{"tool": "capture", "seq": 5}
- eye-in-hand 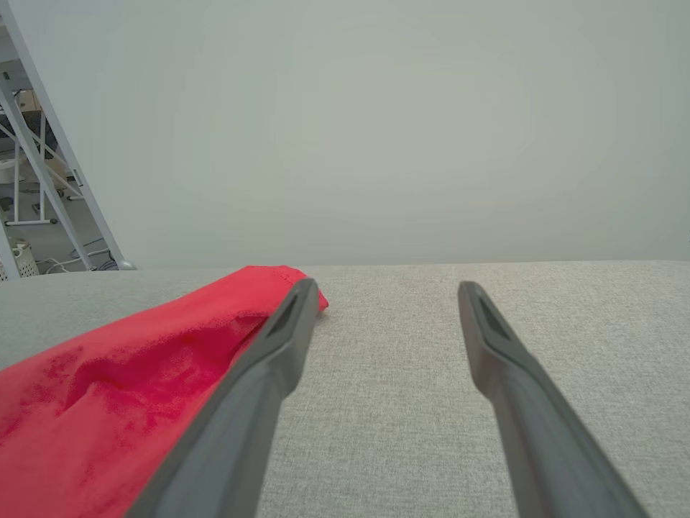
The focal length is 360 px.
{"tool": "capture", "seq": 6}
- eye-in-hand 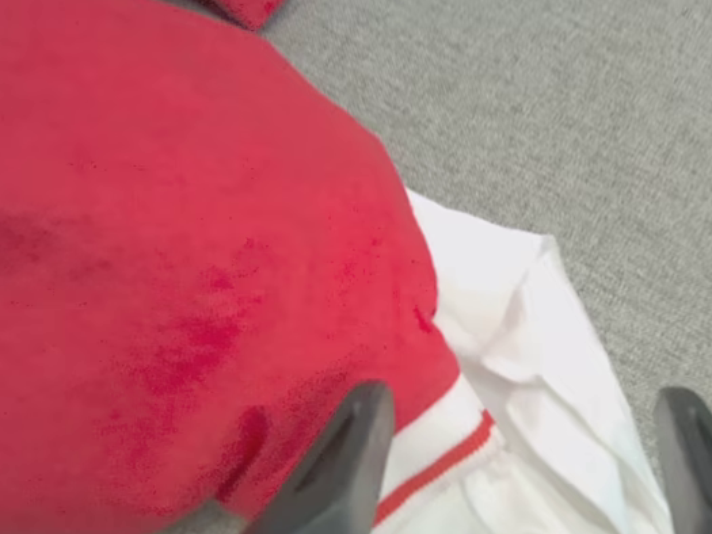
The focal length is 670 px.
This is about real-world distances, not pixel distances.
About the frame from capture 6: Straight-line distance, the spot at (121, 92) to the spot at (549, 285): ninety millimetres.
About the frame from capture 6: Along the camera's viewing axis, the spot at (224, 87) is one hundred thirty millimetres out.
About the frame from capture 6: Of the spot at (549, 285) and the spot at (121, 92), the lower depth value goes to the spot at (121, 92).
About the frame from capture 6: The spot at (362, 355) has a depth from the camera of one hundred sixteen millimetres.
